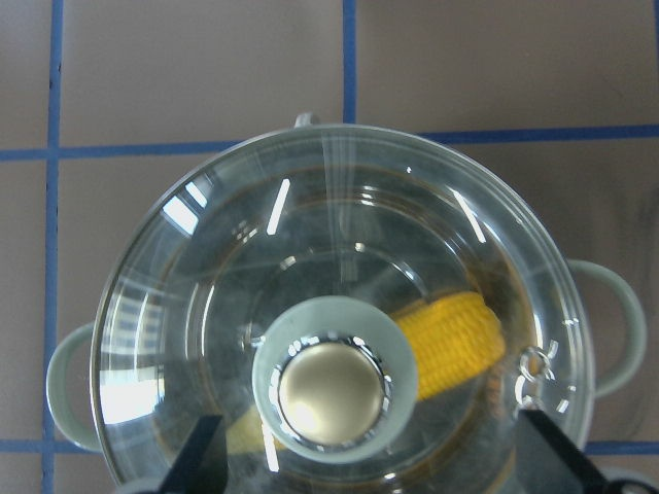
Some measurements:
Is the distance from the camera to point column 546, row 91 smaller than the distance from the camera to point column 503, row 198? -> No
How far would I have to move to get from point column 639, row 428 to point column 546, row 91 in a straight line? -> 0.254 meters
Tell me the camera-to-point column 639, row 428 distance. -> 0.336 meters
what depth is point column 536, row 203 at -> 0.351 meters
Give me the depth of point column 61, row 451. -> 0.364 meters
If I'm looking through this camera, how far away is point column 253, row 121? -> 0.371 meters
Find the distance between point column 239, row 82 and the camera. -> 0.373 meters
